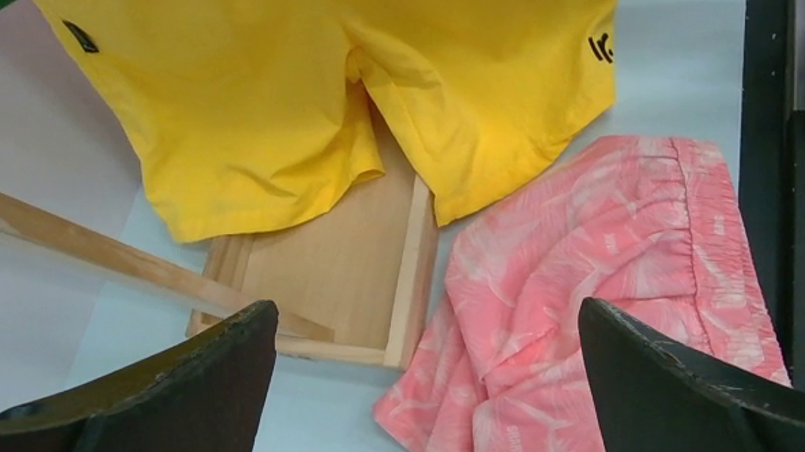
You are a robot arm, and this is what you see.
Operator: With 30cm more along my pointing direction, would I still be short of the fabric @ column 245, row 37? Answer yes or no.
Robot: yes
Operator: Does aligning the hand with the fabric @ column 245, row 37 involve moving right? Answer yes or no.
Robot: no
